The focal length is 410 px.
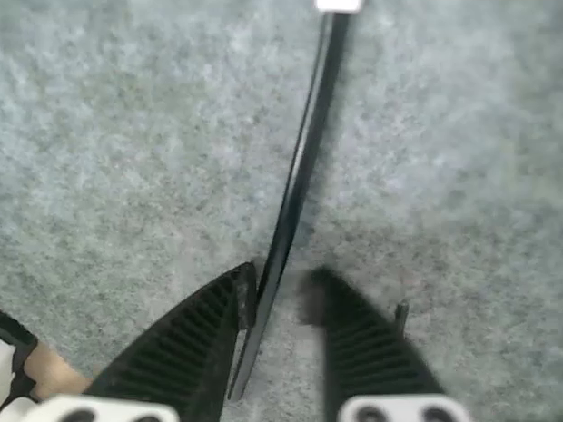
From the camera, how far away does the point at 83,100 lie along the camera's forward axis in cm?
10.0

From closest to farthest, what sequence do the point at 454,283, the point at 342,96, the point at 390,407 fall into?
the point at 390,407 < the point at 342,96 < the point at 454,283

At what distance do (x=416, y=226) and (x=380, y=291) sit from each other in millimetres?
24

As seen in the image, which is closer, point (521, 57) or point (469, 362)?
point (521, 57)

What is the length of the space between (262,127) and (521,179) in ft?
0.22

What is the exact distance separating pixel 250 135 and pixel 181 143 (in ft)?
0.06

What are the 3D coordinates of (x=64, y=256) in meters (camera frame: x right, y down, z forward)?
(-0.064, 0.014, 0.123)

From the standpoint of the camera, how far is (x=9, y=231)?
120mm

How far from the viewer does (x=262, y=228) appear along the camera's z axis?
0.382ft

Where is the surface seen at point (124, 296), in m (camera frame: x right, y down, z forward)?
(-0.049, 0.027, 0.129)

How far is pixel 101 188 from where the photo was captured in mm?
112

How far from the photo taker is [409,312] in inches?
5.05

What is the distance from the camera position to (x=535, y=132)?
100mm

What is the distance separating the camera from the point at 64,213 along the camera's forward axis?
0.380 ft

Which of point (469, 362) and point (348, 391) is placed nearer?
point (348, 391)

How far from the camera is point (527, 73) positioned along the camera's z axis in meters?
0.09

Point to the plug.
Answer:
(339, 2)

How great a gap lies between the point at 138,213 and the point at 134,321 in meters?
0.04
